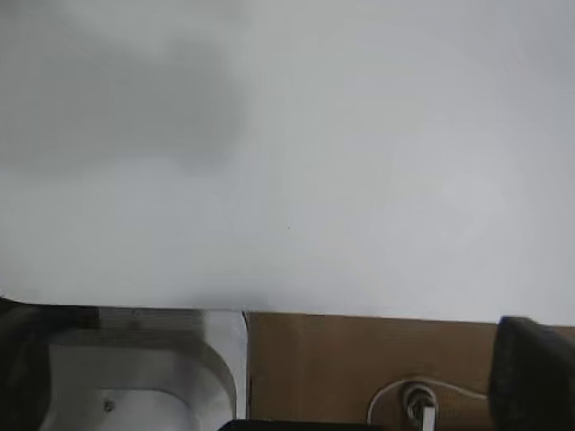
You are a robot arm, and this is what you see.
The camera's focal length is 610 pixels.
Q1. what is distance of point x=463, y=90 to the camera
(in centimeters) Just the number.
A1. 31.2

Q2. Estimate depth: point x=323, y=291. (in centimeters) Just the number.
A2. 30.2

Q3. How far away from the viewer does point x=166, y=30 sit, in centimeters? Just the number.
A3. 31.3

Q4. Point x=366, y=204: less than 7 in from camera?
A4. No.

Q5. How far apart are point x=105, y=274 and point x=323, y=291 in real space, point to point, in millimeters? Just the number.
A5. 108

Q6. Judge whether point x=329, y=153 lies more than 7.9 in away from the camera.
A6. Yes.

